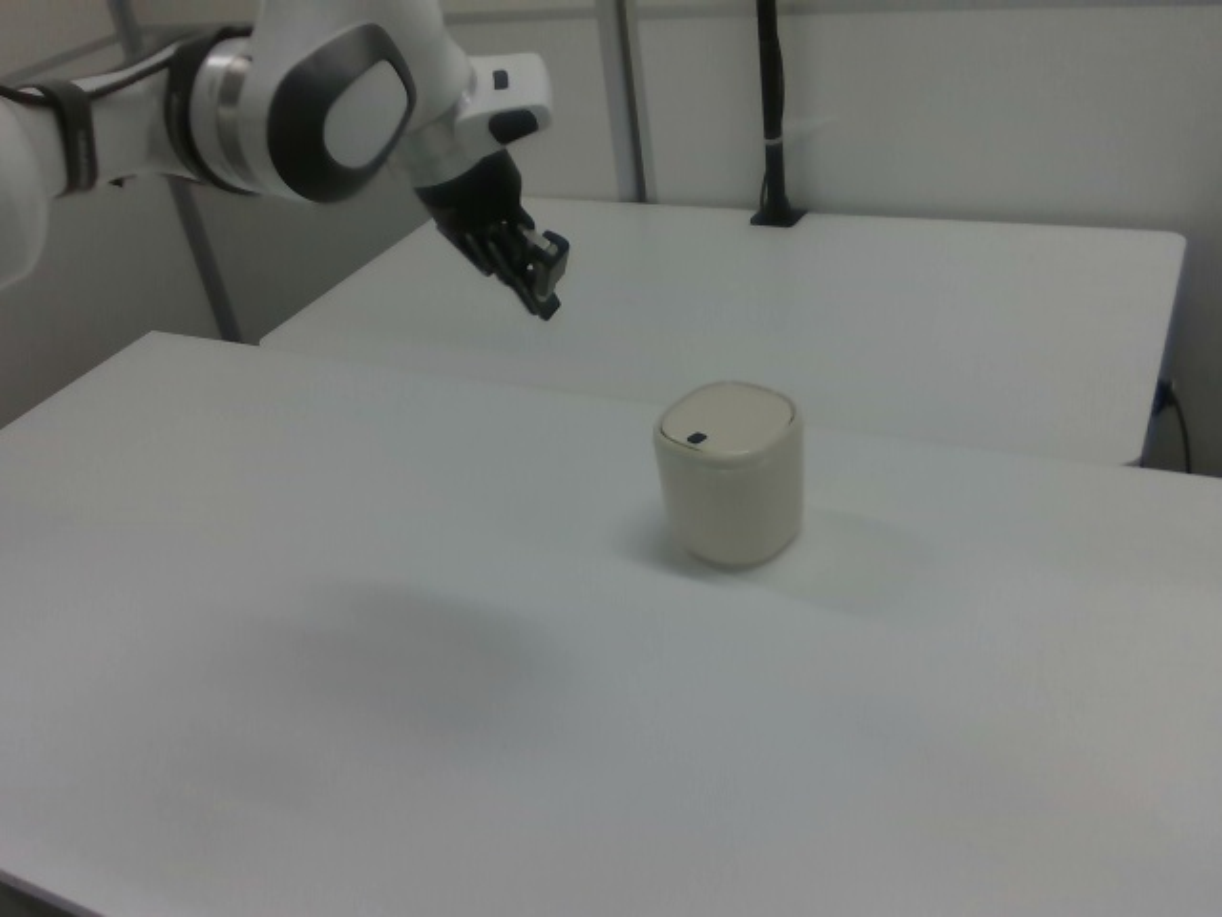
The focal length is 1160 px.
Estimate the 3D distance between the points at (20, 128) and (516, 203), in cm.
36.8
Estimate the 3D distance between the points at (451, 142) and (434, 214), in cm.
7.9
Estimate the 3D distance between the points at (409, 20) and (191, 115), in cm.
14.7
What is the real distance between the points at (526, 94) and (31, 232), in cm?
34.5
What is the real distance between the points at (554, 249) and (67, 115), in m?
0.338
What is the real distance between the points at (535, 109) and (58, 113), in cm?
29.5
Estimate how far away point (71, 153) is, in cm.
68.2
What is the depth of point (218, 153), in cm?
71.4
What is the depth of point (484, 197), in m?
0.835
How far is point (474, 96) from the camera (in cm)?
78.7
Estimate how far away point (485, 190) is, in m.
0.832
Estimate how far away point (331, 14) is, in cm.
68.9
